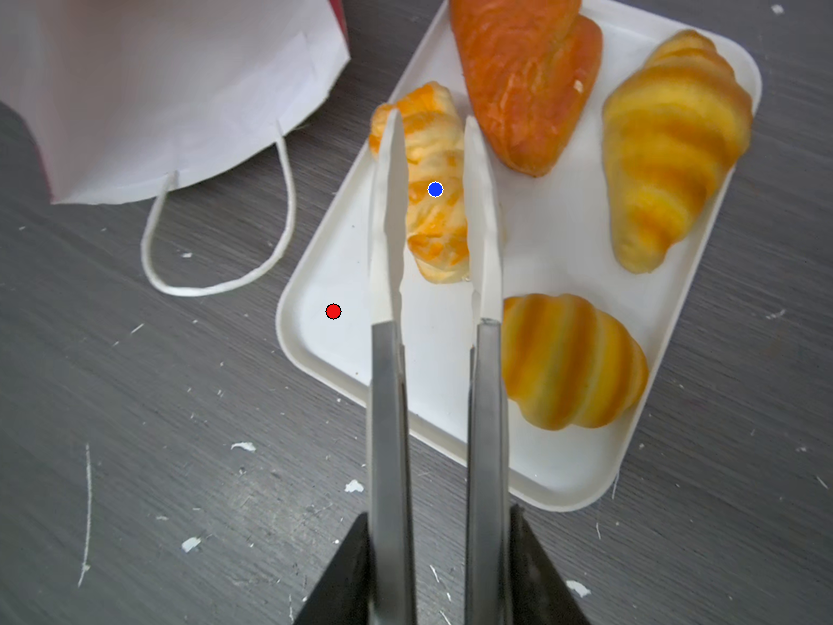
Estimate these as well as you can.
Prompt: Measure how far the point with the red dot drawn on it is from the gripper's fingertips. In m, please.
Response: About 0.170 m.

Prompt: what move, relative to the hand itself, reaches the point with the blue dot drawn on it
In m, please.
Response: 0.001 m to the left, 0.060 m up and 0.146 m forward.

